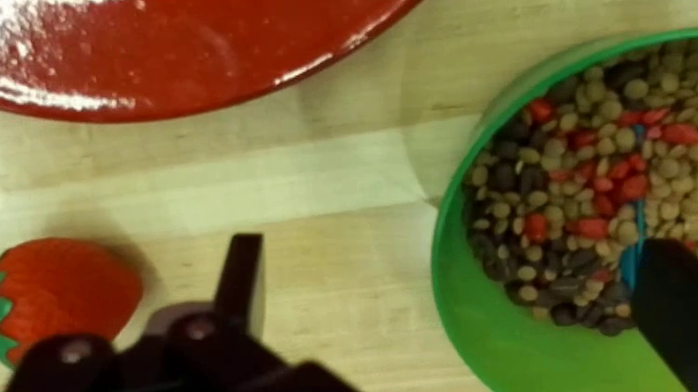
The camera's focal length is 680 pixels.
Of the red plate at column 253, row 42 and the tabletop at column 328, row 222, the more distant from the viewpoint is the tabletop.
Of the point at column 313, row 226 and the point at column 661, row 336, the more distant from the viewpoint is the point at column 313, row 226.
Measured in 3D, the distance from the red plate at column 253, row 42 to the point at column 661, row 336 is 12.3 centimeters.
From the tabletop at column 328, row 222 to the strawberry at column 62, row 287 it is 8.7 centimeters.
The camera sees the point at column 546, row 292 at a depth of 21.5 centimeters.
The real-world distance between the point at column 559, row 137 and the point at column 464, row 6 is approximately 4.6 centimeters.
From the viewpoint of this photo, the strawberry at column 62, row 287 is 21.1 centimeters away.
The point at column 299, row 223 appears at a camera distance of 23.0 centimeters.
